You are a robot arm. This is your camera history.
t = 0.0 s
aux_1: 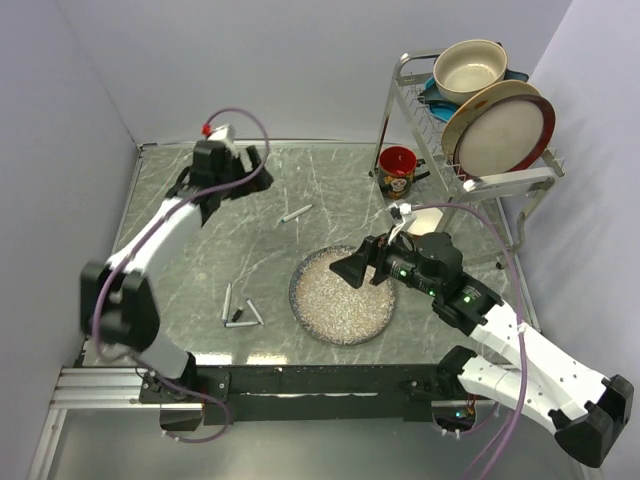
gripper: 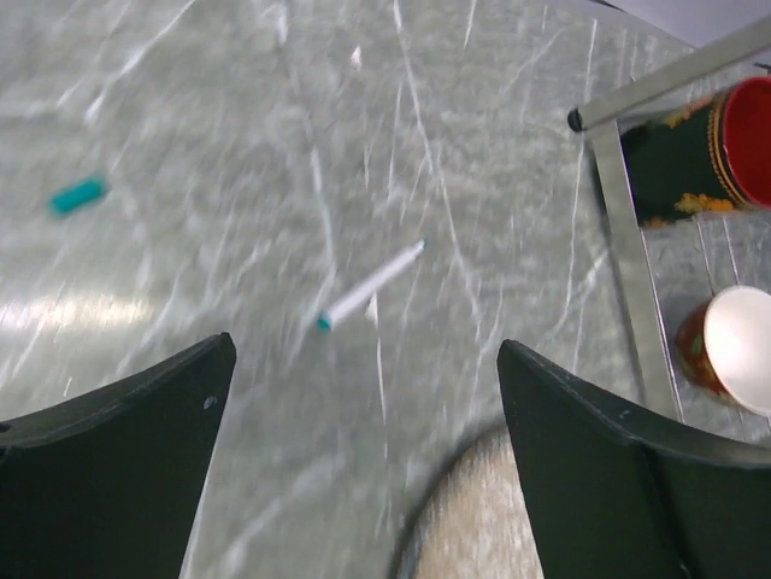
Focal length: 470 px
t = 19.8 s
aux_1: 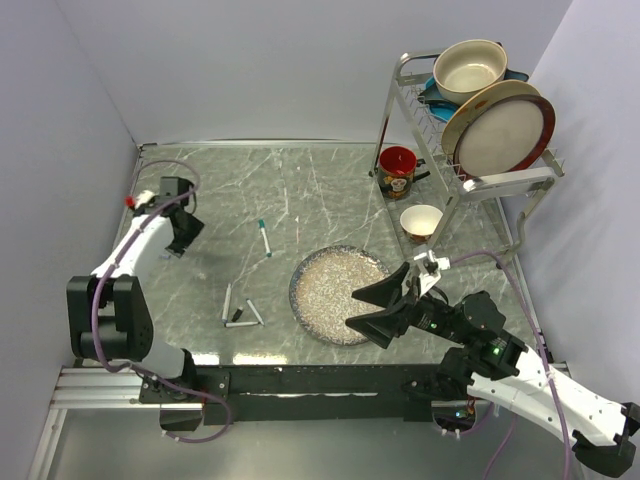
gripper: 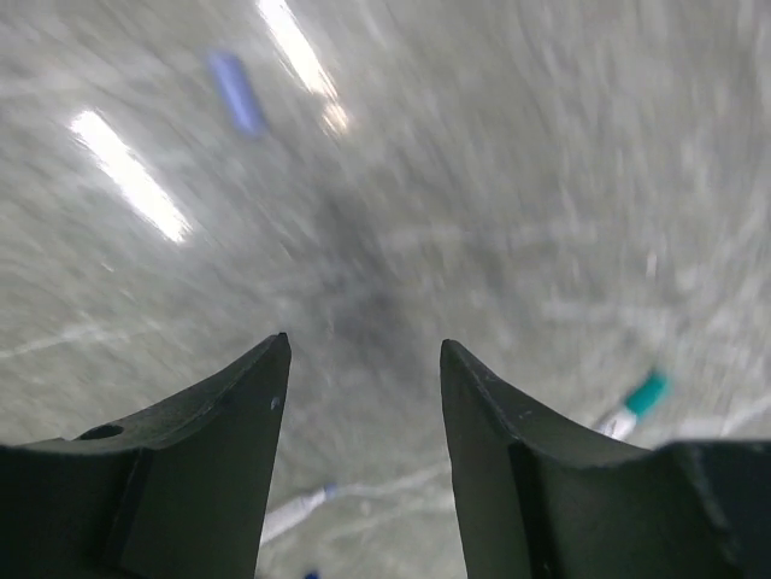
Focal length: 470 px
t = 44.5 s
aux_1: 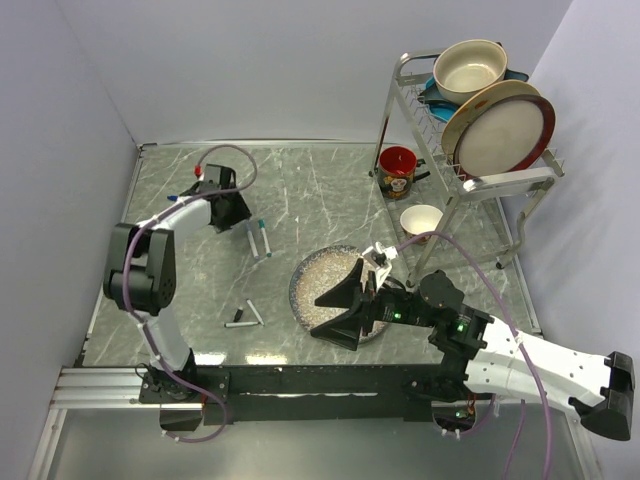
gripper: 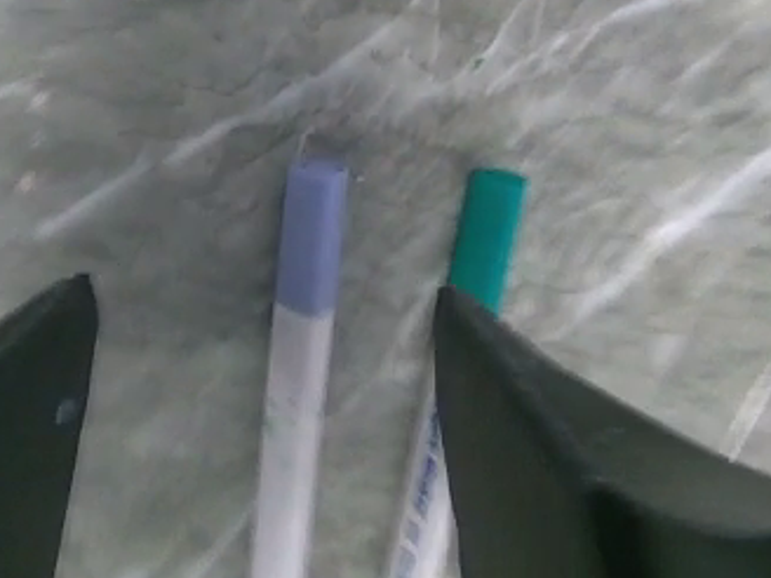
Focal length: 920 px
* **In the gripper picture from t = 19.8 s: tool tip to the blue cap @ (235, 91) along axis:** 104 mm.
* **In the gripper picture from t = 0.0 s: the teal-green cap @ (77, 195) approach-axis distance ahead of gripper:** 138 mm.
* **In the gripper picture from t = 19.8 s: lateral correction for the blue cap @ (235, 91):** Left.
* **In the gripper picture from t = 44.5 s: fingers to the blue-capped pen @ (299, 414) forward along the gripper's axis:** 11 mm.
